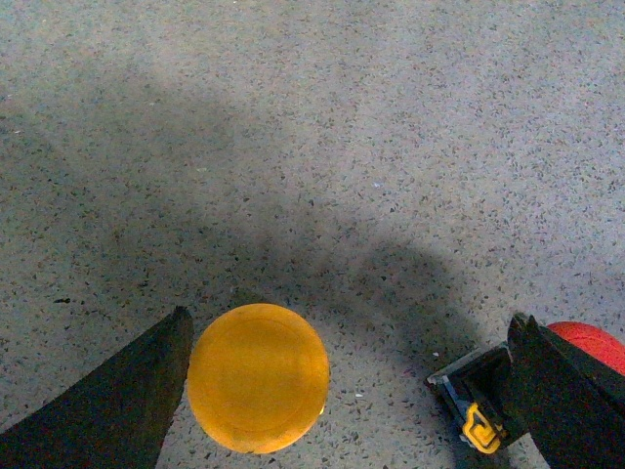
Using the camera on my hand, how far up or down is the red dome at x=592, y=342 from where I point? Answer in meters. Down 0.016 m
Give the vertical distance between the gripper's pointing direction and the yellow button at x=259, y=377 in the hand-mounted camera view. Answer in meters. Down 0.013 m
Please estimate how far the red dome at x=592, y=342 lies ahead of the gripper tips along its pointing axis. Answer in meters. 0.008 m
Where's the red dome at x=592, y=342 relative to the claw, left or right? Right
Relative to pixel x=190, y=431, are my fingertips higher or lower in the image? Higher
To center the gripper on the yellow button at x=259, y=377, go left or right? Left
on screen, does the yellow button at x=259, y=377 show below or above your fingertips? Below
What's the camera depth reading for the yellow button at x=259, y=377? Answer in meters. 0.102 m
